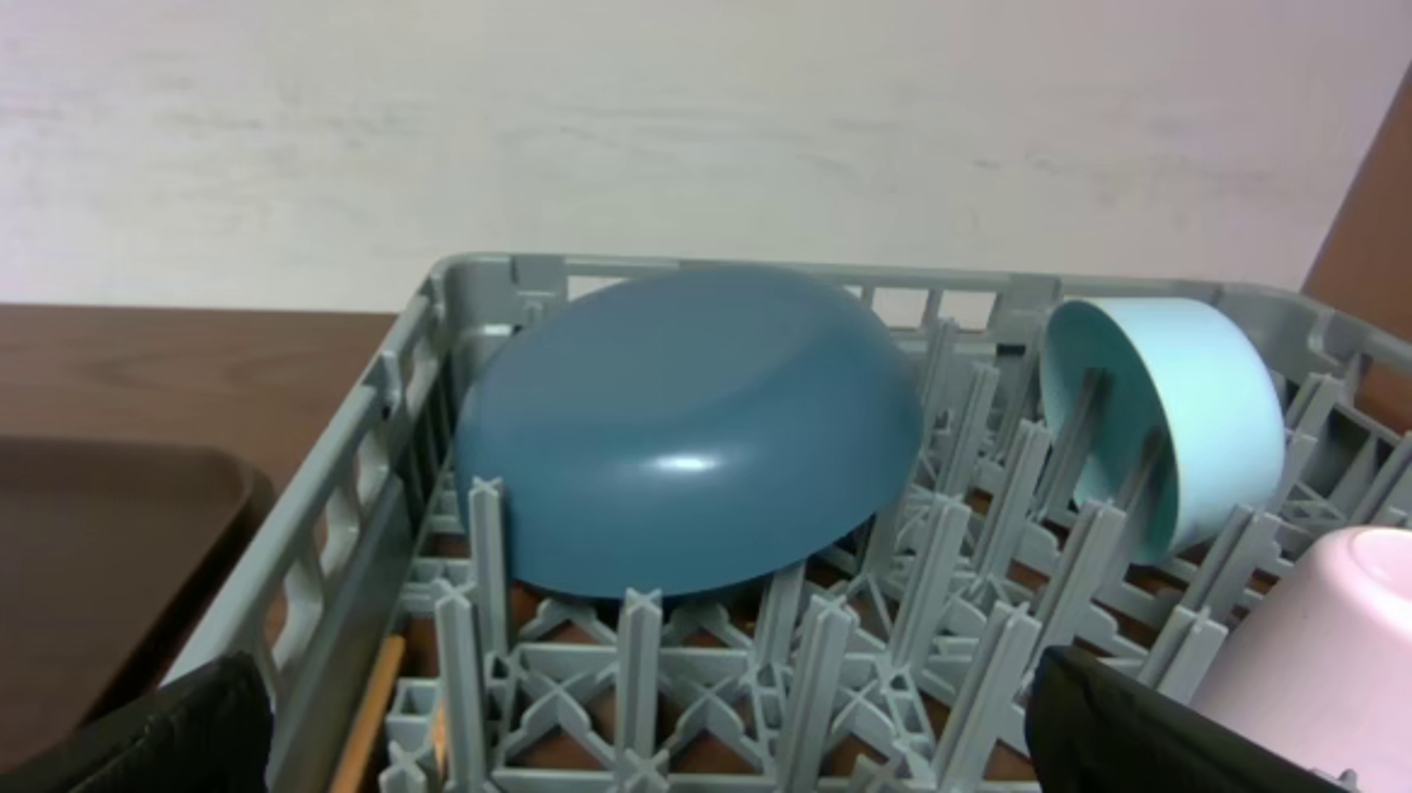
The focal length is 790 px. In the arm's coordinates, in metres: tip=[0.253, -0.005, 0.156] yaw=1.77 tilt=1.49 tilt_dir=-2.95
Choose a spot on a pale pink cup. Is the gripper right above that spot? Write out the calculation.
Pale pink cup: at (1306, 687)
Spot straight below the gripper: below the image
Offset right in the image ≈ 0.191 m
Offset up in the image ≈ 0.090 m
Image right, in the arm's axes = (cos(yaw), sin(yaw)) = (cos(1.77), sin(1.77)) = (-0.198, 0.980)
Image up, in the arm's axes = (-sin(yaw), cos(yaw)) = (-0.980, -0.198)
Move = offset right × image right + offset up × image up = 0.191 × (-0.198, 0.980) + 0.090 × (-0.980, -0.198) = (-0.126, 0.169) m
Target = tip + move = (0.253, -0.005) + (-0.126, 0.169) = (0.127, 0.164) m
Distance to move = √((-0.126)² + 0.169²) = 0.211 m
Lined up (within 0.02 m)? 0.211 ≥ 0.02, so no
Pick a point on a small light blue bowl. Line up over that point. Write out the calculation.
Small light blue bowl: at (695, 421)
Spot straight below the gripper: below the image
Offset right in the image ≈ 0.022 m
Offset up in the image ≈ 0.164 m
Image right, in the arm's axes = (cos(yaw), sin(yaw)) = (cos(1.77), sin(1.77)) = (-0.198, 0.980)
Image up, in the arm's axes = (-sin(yaw), cos(yaw)) = (-0.980, -0.198)
Move = offset right × image right + offset up × image up = 0.022 × (-0.198, 0.980) + 0.164 × (-0.980, -0.198) = (-0.165, -0.011) m
Target = tip + move = (0.253, -0.005) + (-0.165, -0.011) = (0.088, -0.016) m
Distance to move = √((-0.165)² + (-0.011)²) = 0.165 m
Lined up before moving (within 0.02 m)? 0.165 ≥ 0.02, so no
